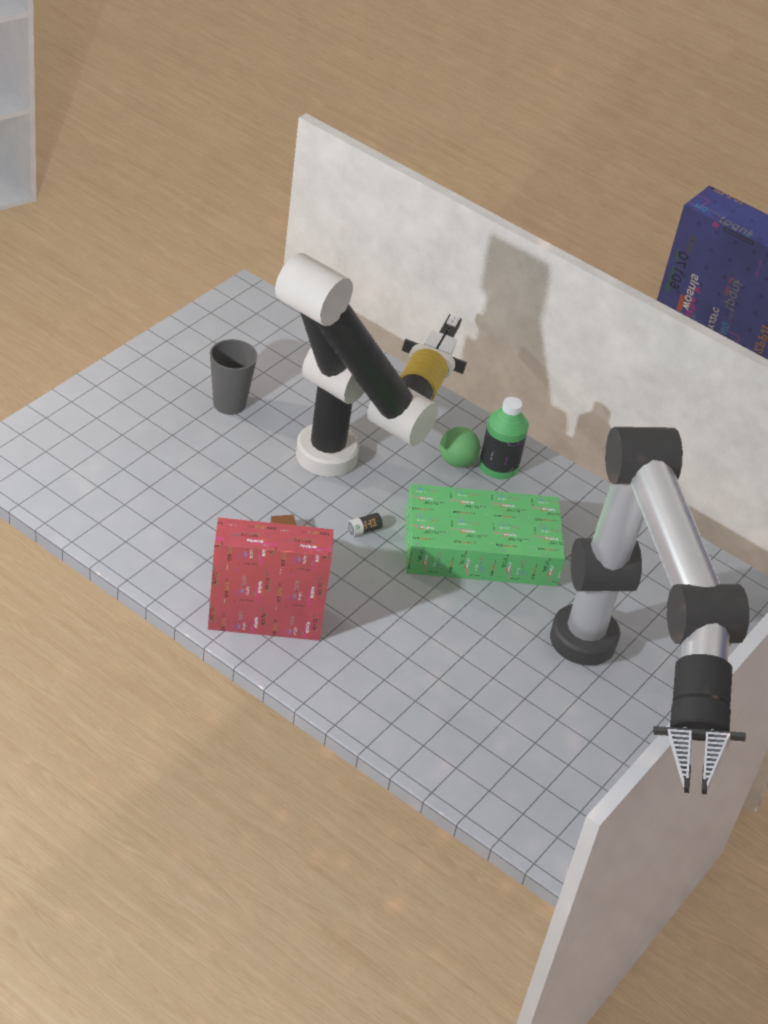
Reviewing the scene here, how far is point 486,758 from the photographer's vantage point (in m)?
2.48

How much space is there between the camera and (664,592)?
2.76m

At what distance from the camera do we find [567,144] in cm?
492.0

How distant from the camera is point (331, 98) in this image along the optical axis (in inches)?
194.55

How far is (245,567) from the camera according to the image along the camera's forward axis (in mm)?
2493

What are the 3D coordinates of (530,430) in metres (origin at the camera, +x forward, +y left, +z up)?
(3.169, -0.262, 0.146)

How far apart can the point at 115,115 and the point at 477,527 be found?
96.71 inches

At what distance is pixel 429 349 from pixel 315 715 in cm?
69.8

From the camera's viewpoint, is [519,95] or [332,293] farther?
[519,95]

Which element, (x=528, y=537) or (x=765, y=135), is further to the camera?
(x=765, y=135)

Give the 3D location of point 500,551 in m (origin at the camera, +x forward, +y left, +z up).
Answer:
(2.687, -0.177, -0.060)

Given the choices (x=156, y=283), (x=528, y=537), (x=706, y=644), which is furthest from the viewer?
(x=156, y=283)

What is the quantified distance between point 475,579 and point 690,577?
52.3 centimetres

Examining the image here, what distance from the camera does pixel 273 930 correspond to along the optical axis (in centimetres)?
300.8

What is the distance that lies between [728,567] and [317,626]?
0.69 metres

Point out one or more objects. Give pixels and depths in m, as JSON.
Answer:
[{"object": "box", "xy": [484, 535], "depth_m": 2.708}, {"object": "battery", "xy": [364, 524], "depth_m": 2.750}]

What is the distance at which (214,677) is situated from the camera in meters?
3.39

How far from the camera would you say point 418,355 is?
287.7cm
